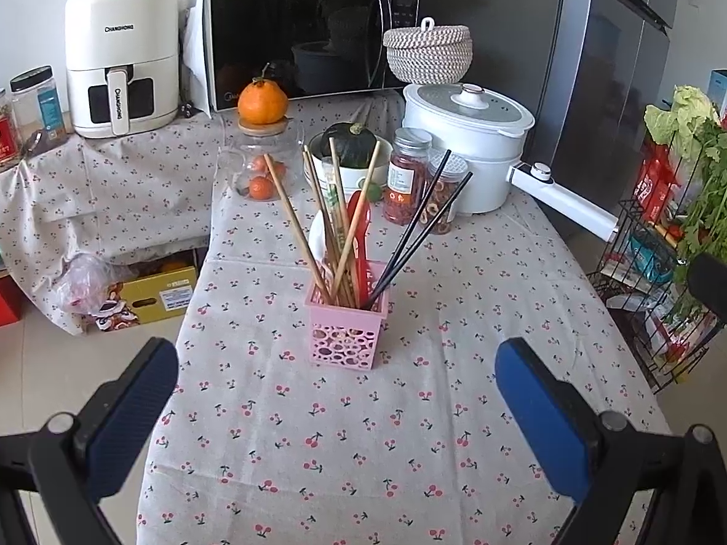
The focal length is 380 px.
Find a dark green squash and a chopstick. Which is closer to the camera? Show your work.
Dark green squash: at (353, 140), depth ≈ 61.2 cm
Chopstick: at (387, 276), depth ≈ 35.2 cm
Depths: 35.2 < 61.2
Closer: chopstick
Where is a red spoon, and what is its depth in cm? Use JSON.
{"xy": [353, 201], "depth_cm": 38.1}
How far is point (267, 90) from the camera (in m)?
0.550
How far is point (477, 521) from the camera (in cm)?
25.1
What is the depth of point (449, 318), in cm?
45.5
